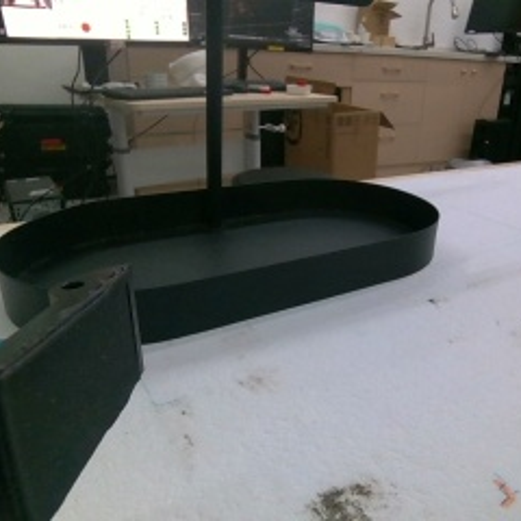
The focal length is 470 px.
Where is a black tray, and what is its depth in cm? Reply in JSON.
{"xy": [309, 239], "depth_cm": 37.1}
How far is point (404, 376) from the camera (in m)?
0.217
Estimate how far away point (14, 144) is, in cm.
238.0
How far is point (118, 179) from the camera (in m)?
1.754
